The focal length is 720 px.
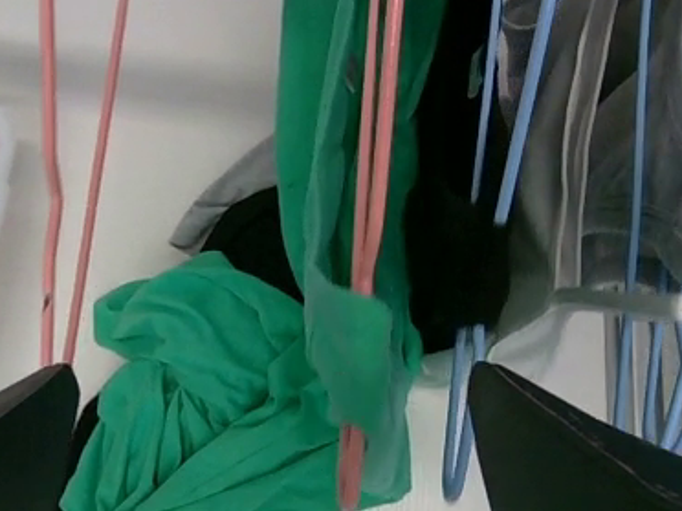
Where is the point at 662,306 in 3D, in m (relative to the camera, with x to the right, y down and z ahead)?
(0.107, 0.018, 0.248)

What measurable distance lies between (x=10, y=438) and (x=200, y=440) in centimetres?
38.7

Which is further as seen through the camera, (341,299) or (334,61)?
(334,61)

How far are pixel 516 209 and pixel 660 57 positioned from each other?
12.1cm

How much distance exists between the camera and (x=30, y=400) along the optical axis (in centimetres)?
11.7

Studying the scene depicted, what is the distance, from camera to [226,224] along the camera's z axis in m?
0.556

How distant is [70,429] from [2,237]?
0.482 metres

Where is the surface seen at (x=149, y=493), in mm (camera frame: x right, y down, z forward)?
(-131, 163, 471)

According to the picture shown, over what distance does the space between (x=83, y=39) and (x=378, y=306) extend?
52.3 cm

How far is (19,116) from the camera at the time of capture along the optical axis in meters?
0.599

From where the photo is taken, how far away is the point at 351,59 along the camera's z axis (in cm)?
34.4

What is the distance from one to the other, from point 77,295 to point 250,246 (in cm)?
14.4

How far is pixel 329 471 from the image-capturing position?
47.8 centimetres

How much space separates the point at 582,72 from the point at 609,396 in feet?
0.928

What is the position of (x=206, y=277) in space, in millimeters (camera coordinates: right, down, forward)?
(-97, 16, 509)

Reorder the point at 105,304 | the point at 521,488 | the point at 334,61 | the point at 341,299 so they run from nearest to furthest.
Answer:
the point at 521,488, the point at 341,299, the point at 334,61, the point at 105,304

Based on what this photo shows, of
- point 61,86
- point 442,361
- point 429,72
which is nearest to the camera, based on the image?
point 429,72

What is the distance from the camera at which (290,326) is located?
50.7cm

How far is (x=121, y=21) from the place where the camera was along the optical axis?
0.630 meters

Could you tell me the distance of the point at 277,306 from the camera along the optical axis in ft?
1.671

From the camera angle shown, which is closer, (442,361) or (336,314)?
(336,314)

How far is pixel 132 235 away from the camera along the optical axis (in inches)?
22.60
